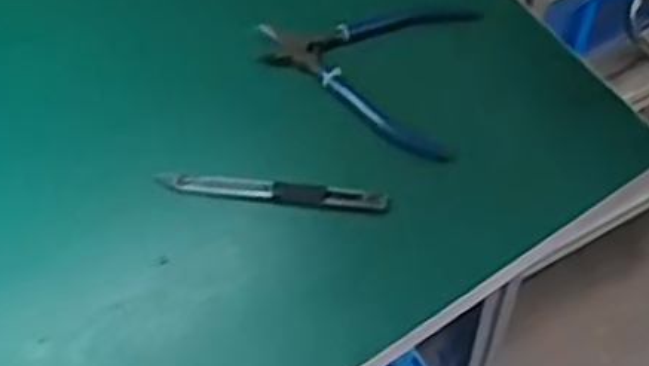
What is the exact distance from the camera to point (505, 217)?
0.633 metres

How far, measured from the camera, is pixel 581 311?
1319mm

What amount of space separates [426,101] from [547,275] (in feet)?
2.457

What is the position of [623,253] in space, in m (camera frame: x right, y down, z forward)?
(0.475, 0.113, 1.584)

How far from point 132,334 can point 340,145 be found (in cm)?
17.5

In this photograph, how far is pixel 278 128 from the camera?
0.675m

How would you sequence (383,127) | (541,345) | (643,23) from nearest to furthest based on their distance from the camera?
(383,127) → (643,23) → (541,345)

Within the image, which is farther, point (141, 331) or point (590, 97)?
point (590, 97)

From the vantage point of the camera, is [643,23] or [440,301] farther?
[643,23]

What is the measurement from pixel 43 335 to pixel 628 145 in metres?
0.374

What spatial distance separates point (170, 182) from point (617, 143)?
284 mm

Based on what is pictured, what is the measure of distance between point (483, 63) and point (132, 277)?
25.7cm

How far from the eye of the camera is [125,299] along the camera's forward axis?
57.3 cm

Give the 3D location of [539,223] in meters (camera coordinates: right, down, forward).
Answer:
(0.138, 0.026, 0.638)

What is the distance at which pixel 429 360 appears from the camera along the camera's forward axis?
102.9 centimetres

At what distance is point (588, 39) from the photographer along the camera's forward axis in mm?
1090

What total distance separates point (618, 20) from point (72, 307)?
2.192ft

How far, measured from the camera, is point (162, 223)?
619 millimetres

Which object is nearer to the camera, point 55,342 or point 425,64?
point 55,342

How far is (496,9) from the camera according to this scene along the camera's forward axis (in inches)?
27.11

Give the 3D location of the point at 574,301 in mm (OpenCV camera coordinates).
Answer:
(329, 156, 1319)

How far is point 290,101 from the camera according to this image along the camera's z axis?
678mm

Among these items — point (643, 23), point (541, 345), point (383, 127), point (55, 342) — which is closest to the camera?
point (55, 342)
